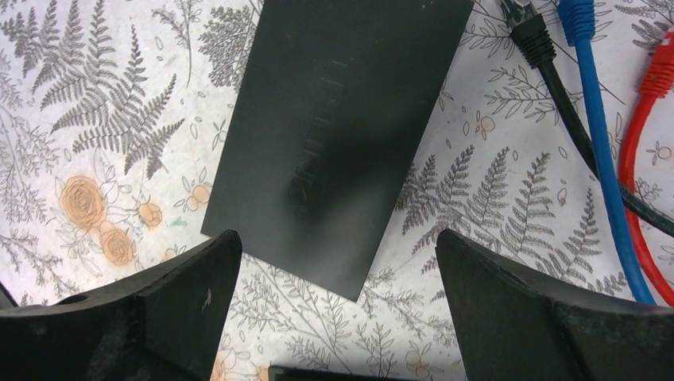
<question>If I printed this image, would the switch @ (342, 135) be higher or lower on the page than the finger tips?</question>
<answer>The switch @ (342, 135) is higher in the image.</answer>
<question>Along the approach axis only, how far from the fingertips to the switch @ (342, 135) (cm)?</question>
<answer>5.3 cm along the approach axis.</answer>
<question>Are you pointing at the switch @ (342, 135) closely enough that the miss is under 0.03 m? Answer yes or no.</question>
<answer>yes</answer>
